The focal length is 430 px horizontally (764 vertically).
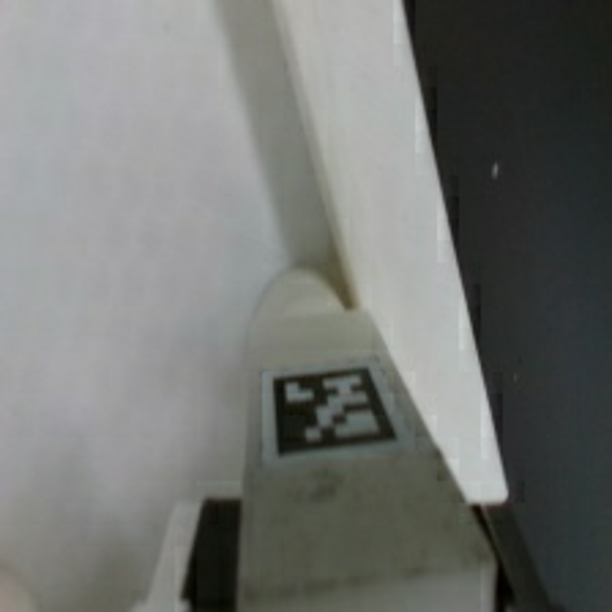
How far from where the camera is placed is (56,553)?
14.1 cm

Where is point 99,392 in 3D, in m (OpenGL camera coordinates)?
(-0.066, -0.016, -0.137)

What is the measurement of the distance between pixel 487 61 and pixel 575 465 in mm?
93

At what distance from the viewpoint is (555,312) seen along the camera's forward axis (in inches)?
6.10

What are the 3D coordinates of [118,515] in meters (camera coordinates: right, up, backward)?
(-0.063, -0.039, -0.142)

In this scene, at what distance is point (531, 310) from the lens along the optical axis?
153 mm

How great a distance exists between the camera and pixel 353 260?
0.113 metres

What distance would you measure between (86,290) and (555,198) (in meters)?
0.155

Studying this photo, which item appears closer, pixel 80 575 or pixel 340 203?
pixel 340 203

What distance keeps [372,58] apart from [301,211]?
0.039 m

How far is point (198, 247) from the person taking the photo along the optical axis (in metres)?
0.135

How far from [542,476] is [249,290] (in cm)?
11.6

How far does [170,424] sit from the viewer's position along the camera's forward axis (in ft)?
0.462

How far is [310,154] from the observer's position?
0.135m

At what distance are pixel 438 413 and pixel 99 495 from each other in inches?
4.24

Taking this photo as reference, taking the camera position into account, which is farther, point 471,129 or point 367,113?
point 471,129

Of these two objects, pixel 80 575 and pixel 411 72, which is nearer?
pixel 411 72

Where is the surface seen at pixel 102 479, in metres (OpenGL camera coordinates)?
(-0.067, -0.032, -0.140)

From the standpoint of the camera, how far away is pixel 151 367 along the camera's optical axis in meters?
0.138

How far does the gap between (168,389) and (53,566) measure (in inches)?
2.00

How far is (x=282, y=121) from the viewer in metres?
0.133
